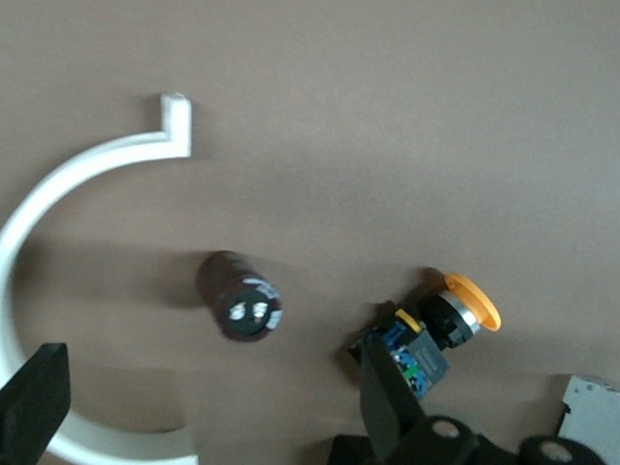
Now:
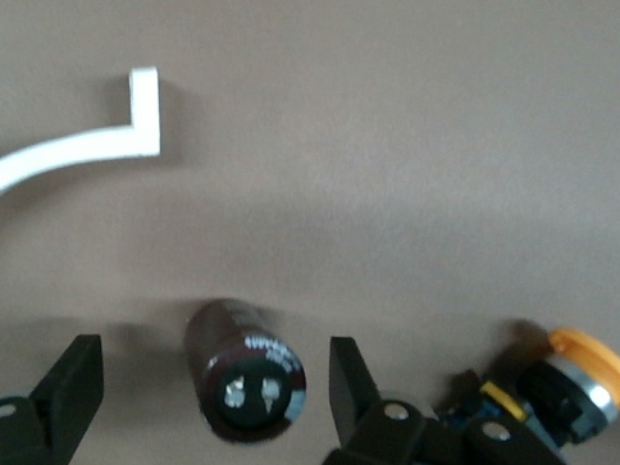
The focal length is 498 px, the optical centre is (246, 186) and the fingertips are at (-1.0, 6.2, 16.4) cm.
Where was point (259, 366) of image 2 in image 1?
[252, 295]
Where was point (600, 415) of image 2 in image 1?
[467, 329]
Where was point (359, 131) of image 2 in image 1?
[321, 135]
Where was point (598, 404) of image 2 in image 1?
[468, 322]
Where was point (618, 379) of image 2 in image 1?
[482, 308]
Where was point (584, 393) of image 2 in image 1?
[460, 316]
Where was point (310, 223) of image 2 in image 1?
[285, 200]
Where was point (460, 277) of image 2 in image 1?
[387, 238]
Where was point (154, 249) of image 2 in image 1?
[178, 217]
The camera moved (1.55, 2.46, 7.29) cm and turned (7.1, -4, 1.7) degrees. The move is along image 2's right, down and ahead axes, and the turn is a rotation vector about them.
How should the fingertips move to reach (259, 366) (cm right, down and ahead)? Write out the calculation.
Same point in image 1: (252, 295)
Lens distortion: small
Without the rotation = (252, 295) rotated by (-7.1, 4, -1.7) degrees = (292, 362)
Parallax in x = 292 - 259 = 33 px
Pixels from centre = 292 - 246 = 46 px
Depth = (focal length × move right - pixels from centre × move ahead) / parallax = (498 × 1.55 - 46 × 7.29) / 33 = (771.9 - 335.34) / 33 = 436.56 / 33 = 13.2 cm
Right of the camera = (x - centre x) × depth / focal length = (259 - 246) × 13.2 / 498 = 0.3 cm
Down from the camera = (y - centre y) × depth / focal length = (366 - 186) × 13.2 / 498 = 4.8 cm
From the fingertips = (right, down, depth) - fingertips = (0.3, 4.8, 13.2) - (-1.0, 6.2, 16.4) = (1.3, -1.4, -3.2) cm
Is that point where the fingertips would close? maybe
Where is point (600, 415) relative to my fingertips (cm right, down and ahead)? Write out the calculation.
Same point in image 1: (467, 329)
Lens distortion: small
Without the rotation = (467, 329) rotated by (-7.1, 4, -1.7) degrees = (527, 397)
Parallax in x = 527 - 600 = -73 px
Pixels from centre = 527 - 246 = 281 px
Depth = (focal length × move right - pixels from centre × move ahead) / parallax = (498 × 1.55 - 281 × 7.29) / (-73) = (771.9 - 2048.49) / (-73) = -1276.59 / (-73) = 17.5 cm
Right of the camera ≈ 12.6 cm
Down from the camera ≈ 8.2 cm
From the fingertips = (right, down, depth) - fingertips = (12.6, 8.2, 17.5) - (-1.0, 6.2, 16.4) = (13.6, 2.0, 1.1) cm
Is that point where the fingertips would close? no
